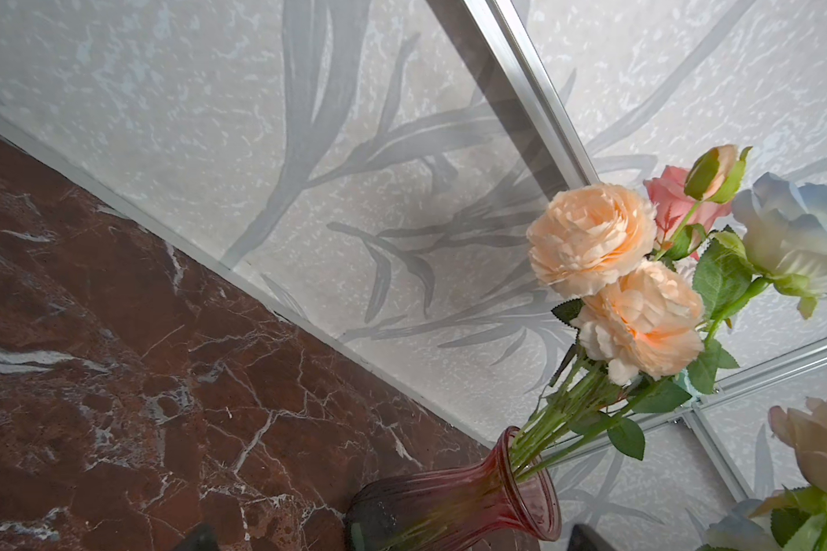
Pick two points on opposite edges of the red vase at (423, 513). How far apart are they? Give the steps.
True size ≈ 22.9 cm
Edges: (346, 536), (550, 478)
Size in the image = √((550 - 346)² + (536 - 478)²) = 212 px
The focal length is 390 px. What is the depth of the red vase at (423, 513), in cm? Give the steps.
Depth = focal length · true size / size in the image = 390 · 22.9 / 212 = 42.1 cm
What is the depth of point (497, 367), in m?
0.718
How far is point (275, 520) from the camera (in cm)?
38.7
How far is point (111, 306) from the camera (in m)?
0.361
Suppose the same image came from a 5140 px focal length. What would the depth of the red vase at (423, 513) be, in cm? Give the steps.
Depth = focal length · true size / size in the image = 5140 · 22.9 / 212 = 555.2 cm
